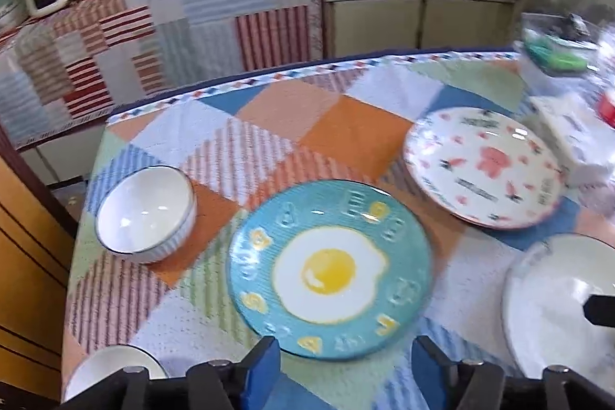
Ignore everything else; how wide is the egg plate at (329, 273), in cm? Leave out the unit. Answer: 19.6
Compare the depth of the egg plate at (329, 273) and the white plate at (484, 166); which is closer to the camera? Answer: egg plate
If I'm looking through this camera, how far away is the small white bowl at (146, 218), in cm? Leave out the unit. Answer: 41.2
